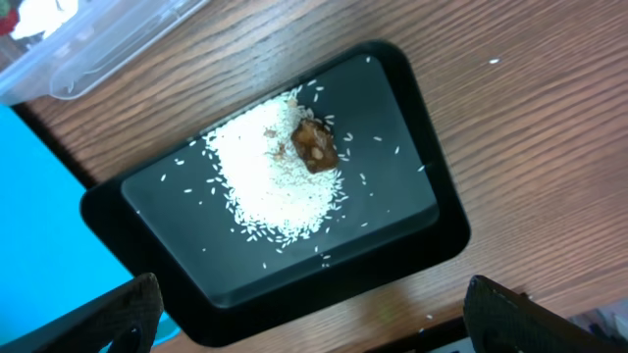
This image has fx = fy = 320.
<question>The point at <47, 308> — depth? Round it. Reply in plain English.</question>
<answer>The depth of the point at <47, 308> is 33 cm.</answer>
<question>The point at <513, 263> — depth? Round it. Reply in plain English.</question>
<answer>The depth of the point at <513, 263> is 31 cm.</answer>
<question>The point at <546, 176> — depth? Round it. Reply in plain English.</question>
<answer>The depth of the point at <546, 176> is 28 cm.</answer>
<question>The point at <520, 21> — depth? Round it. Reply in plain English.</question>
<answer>The depth of the point at <520, 21> is 23 cm.</answer>
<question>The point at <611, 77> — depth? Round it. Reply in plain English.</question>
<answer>The depth of the point at <611, 77> is 25 cm.</answer>
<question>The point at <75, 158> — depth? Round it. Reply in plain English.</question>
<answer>The depth of the point at <75, 158> is 27 cm.</answer>
